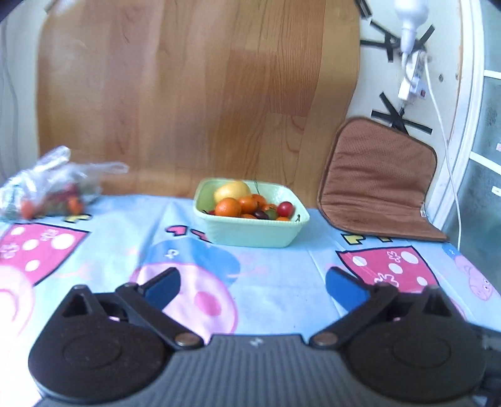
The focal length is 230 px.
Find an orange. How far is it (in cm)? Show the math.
Location: (228, 207)
Edges: (216, 205), (241, 208)
Size in the image = sqrt((241 - 216)**2 + (208 - 205)**2) = 25 px
Actual size ~ 3.7 cm
Depth = focal length * actual size / size in the image = 230 * 3.7 / 25 = 34.0 cm
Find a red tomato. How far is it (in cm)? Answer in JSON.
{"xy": [286, 208], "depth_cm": 39.6}
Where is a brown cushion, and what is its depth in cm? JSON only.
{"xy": [378, 174], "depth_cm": 53.0}
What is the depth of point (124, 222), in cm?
34.9
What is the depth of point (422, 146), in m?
0.510
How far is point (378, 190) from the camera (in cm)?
55.6
